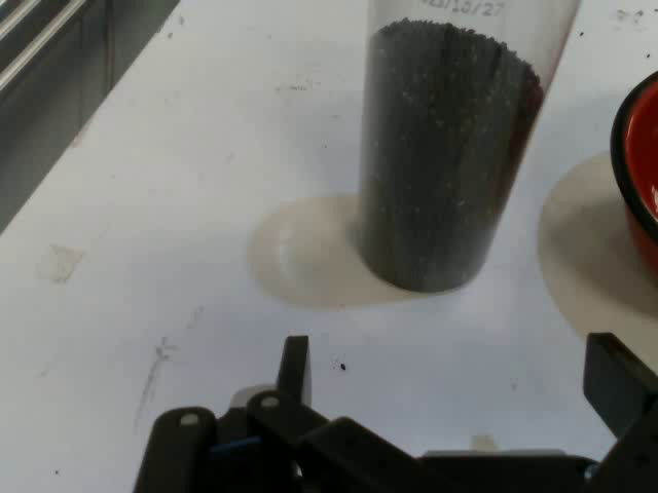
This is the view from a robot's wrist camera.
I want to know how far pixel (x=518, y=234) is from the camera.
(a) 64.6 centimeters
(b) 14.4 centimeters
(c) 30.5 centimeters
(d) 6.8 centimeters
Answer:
c
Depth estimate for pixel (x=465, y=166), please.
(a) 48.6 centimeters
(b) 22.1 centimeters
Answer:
b
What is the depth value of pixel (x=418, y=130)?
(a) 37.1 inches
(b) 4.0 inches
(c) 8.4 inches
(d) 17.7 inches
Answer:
c
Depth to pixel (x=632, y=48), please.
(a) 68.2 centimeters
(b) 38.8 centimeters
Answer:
b
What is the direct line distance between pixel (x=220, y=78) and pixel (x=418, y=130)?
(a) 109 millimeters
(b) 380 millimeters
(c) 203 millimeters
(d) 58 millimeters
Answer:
c
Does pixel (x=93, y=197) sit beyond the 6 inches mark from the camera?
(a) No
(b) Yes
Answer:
b
